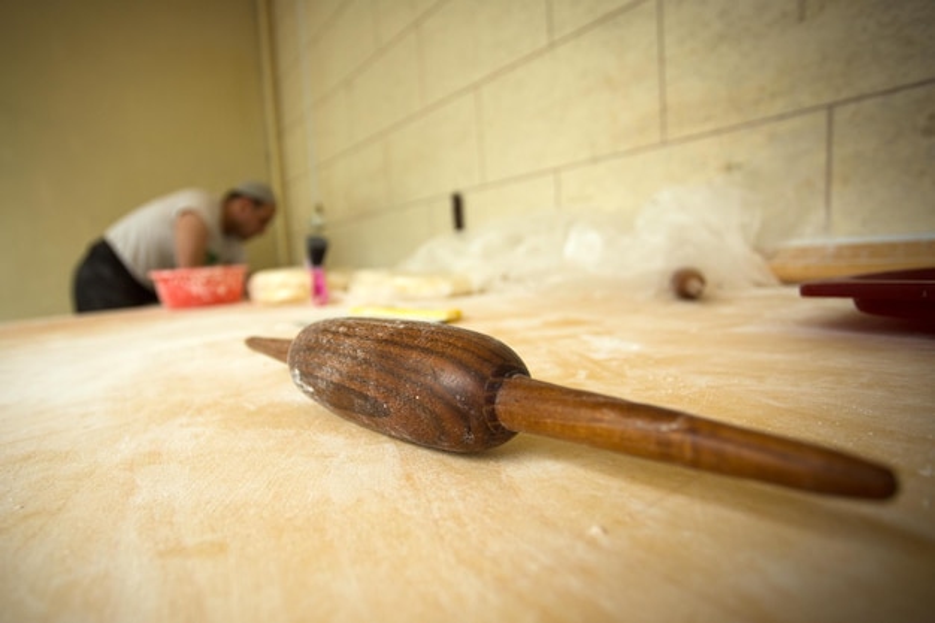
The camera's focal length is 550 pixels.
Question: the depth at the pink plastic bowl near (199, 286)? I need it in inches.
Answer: 68.5

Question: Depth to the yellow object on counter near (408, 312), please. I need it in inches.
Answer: 37.6

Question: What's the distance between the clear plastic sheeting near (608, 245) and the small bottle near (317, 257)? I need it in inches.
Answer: 29.1

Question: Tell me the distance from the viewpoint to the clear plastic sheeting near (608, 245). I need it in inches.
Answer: 48.8

